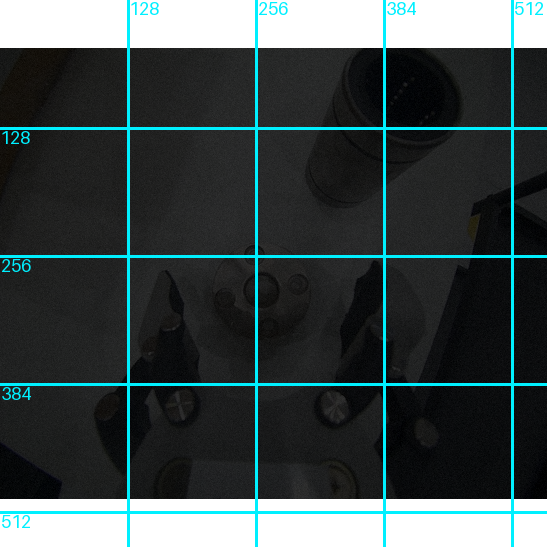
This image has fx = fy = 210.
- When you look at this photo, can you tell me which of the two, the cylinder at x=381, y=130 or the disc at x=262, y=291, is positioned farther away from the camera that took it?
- Given the cylinder at x=381, y=130 and the disc at x=262, y=291, the farther one from the lens is the disc.
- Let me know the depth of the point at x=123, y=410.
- Measured from the camera, the point at x=123, y=410 is 67 mm away.
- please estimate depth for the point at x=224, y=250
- From the lens, the point at x=224, y=250 is about 138 mm away.
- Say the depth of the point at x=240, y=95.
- The picture puts the point at x=240, y=95 at a depth of 145 mm.
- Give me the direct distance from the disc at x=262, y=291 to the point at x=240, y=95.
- Measured in 3D, the distance from the disc at x=262, y=291 to the point at x=240, y=95 is 143 mm.
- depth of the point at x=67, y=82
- The range from the camera to the point at x=67, y=82 is 147 mm.
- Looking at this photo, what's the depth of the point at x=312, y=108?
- The scene depth at the point at x=312, y=108 is 144 mm.
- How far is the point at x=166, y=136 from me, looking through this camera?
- The estimated depth of the point at x=166, y=136 from the camera is 143 mm.
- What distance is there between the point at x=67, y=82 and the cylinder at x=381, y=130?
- The distance from the point at x=67, y=82 to the cylinder at x=381, y=130 is 244 mm.
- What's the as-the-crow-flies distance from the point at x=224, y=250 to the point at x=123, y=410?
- The point at x=123, y=410 lies at a distance from the point at x=224, y=250 of about 96 mm.
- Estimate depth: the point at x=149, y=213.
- As far as I can tell, the point at x=149, y=213 is 140 mm from the camera.
